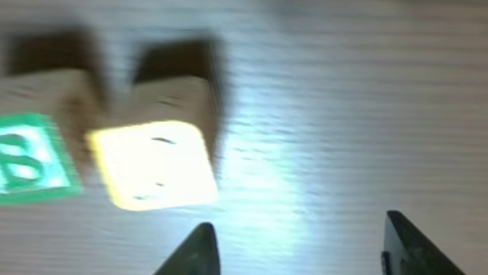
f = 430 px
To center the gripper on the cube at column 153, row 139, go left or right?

left

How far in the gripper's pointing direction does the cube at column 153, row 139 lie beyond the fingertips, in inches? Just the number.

1.3

